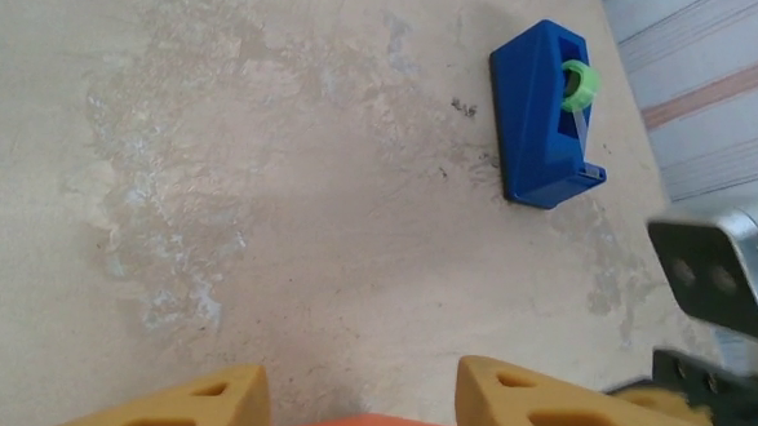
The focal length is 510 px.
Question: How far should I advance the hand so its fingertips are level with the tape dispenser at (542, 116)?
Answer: 13.4 in from the fingertips.

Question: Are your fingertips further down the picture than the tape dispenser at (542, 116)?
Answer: Yes.

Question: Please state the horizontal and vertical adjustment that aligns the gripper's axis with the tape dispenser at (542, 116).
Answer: The gripper should go 6.1 in to the right and 2.1 in down.

